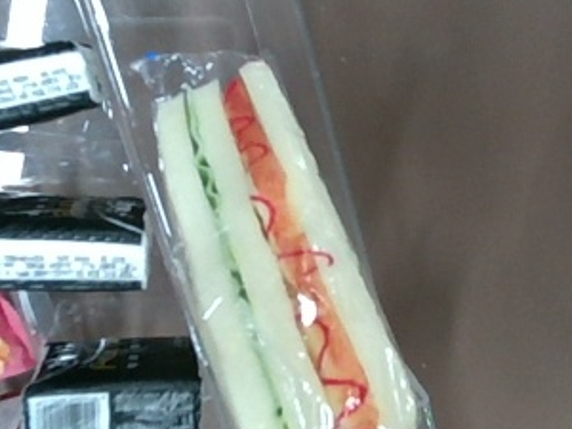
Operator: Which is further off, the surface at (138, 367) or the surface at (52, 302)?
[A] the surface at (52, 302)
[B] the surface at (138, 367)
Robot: A
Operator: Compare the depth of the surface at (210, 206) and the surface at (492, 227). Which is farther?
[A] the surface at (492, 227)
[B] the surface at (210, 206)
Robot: A
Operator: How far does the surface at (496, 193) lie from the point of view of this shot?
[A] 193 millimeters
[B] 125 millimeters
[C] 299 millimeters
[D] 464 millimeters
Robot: D
